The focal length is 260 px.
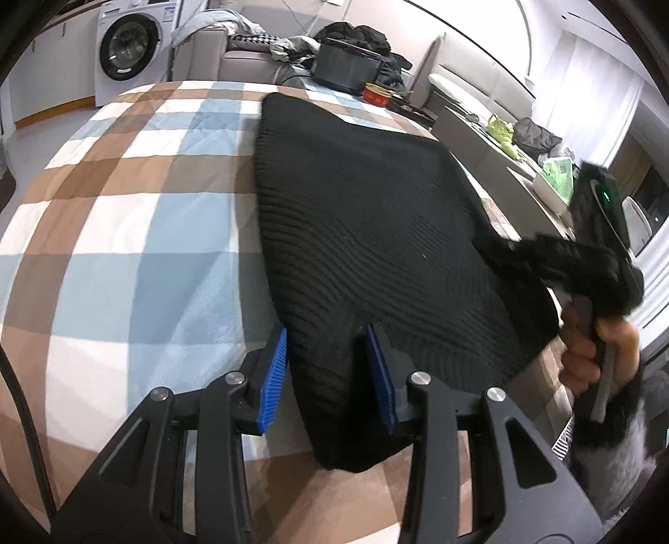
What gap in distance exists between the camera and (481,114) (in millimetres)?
2022

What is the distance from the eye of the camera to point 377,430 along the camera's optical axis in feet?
0.34

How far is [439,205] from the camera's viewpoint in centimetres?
28.5

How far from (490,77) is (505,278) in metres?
3.65

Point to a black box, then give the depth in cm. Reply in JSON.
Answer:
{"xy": [346, 67], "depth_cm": 92.0}

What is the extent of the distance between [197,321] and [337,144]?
25.2cm

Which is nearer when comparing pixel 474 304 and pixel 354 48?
pixel 474 304

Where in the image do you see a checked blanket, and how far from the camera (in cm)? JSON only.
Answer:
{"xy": [125, 218], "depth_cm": 16.0}

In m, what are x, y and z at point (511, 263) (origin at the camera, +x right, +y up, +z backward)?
(0.210, 0.003, -0.242)

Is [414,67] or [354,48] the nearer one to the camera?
[354,48]

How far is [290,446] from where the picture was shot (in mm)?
113

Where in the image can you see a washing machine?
(129,45)

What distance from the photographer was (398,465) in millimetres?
114

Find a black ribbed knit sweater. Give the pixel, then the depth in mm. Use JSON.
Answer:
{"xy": [368, 209], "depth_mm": 224}

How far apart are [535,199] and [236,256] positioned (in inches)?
27.64

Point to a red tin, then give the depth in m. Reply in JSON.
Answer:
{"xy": [376, 93], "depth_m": 0.948}

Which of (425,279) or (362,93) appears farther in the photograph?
(362,93)

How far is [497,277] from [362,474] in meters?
0.24

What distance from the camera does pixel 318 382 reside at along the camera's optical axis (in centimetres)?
10.9

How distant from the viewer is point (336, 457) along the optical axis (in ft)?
0.33

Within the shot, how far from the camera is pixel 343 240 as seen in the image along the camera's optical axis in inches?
6.98

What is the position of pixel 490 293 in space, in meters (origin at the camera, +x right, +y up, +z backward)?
(0.163, -0.028, -0.221)
